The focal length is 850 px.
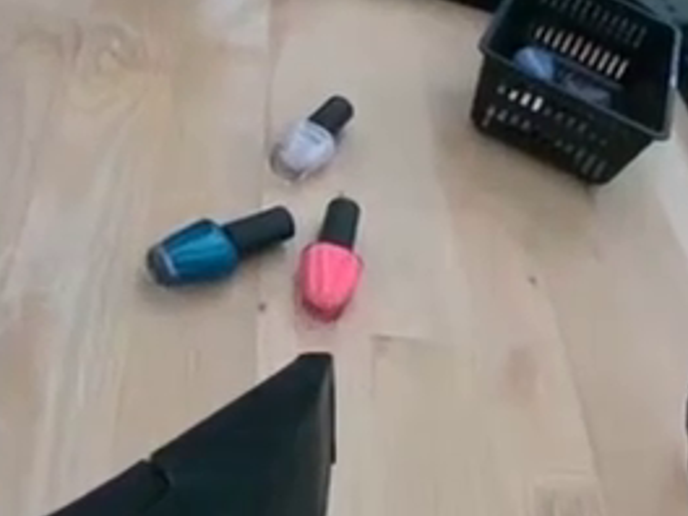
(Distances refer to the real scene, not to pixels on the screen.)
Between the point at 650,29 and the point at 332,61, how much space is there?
22.0cm

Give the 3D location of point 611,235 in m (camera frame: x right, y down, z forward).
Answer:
(0.146, -0.012, 0.446)

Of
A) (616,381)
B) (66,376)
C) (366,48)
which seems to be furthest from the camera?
(366,48)

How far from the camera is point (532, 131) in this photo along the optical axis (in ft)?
1.506

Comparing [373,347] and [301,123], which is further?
[301,123]

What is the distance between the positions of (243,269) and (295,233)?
28 mm

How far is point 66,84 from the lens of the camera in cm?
40.2

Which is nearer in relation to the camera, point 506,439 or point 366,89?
point 506,439

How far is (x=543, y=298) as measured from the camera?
396 mm

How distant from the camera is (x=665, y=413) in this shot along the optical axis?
0.367m

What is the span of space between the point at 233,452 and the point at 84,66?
37.3 cm

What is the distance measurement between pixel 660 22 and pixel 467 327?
293mm

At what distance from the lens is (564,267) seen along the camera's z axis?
0.417 m

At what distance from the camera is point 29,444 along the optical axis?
0.277 meters

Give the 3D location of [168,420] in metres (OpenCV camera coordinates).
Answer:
(-0.060, 0.056, 0.296)

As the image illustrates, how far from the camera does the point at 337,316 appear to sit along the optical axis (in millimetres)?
350

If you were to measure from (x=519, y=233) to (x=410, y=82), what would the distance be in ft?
0.410

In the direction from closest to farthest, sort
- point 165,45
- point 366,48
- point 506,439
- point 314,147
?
1. point 506,439
2. point 314,147
3. point 165,45
4. point 366,48

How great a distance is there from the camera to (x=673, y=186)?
50.2 cm

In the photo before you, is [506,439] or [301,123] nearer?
[506,439]

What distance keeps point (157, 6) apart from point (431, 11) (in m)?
0.187

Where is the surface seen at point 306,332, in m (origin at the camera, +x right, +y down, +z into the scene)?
(-0.014, 0.030, 0.341)

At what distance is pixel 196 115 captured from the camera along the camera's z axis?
0.414 meters
